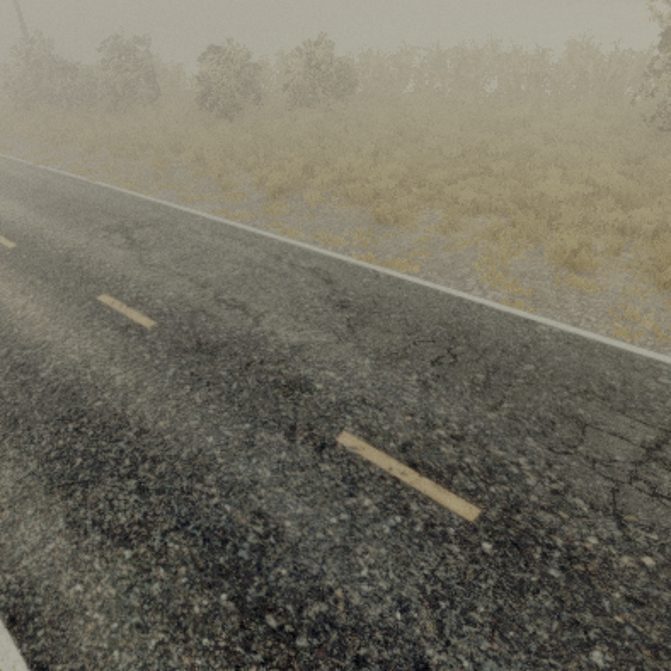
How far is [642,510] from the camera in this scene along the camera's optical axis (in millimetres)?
5412

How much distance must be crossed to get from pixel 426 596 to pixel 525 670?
881 millimetres

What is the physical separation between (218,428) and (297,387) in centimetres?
114

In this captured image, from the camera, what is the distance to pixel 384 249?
10.9 metres

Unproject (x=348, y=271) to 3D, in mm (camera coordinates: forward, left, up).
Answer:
(9913, -226, 1206)

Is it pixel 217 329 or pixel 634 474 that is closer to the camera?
pixel 634 474

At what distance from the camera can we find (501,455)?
6.08 metres

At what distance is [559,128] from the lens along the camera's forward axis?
615 inches

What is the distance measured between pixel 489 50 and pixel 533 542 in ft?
75.8

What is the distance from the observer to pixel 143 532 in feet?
18.9

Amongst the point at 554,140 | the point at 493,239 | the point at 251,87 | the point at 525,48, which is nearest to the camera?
the point at 493,239

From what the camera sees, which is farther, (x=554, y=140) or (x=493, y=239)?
(x=554, y=140)

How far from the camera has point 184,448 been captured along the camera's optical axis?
21.7 feet

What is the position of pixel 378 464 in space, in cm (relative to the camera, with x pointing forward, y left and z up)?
(613, -47, -138)

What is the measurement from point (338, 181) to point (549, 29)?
31119 mm

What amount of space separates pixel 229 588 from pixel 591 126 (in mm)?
14866

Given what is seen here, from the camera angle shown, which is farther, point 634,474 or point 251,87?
point 251,87

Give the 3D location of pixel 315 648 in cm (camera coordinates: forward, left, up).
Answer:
(470, 17, -253)

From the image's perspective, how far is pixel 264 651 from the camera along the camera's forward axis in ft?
15.5

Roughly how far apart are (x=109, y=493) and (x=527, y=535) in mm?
4406

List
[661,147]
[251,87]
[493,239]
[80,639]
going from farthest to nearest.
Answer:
1. [251,87]
2. [661,147]
3. [493,239]
4. [80,639]

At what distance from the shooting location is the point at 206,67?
20.6 m
